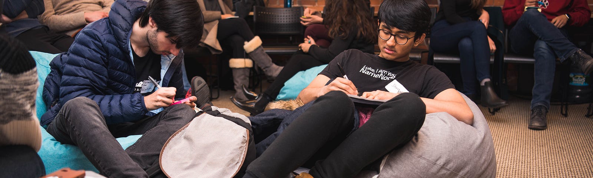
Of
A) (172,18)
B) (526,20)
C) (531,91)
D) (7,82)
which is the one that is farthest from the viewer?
(531,91)

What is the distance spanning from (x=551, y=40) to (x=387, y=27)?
181cm

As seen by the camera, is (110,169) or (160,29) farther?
(160,29)

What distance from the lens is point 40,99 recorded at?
1652 mm

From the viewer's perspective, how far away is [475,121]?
5.00 ft

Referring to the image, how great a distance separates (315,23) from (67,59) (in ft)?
7.42

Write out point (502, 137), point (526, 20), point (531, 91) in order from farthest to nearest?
point (531, 91) > point (526, 20) > point (502, 137)

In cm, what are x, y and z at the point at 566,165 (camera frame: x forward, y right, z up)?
(199, 131, -37)

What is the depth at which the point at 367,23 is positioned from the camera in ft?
9.26

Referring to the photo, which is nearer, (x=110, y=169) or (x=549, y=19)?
(x=110, y=169)

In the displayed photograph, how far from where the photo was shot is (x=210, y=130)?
1.33 meters

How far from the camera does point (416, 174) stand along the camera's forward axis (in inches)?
50.3

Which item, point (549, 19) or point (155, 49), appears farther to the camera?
point (549, 19)

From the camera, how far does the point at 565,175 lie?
1865 mm

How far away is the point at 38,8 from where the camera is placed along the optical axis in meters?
2.39

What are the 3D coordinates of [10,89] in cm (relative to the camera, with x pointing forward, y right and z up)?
(74, -52, 0)

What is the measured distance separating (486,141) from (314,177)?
2.06ft

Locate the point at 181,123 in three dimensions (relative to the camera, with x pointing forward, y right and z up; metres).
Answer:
(1.50, -0.42, -0.13)

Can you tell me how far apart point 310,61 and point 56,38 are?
1.65 meters

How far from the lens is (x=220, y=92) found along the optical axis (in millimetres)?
3879

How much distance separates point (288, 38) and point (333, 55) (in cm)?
151

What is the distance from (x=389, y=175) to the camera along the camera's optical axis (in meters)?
1.28

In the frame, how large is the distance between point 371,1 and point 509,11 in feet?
4.33
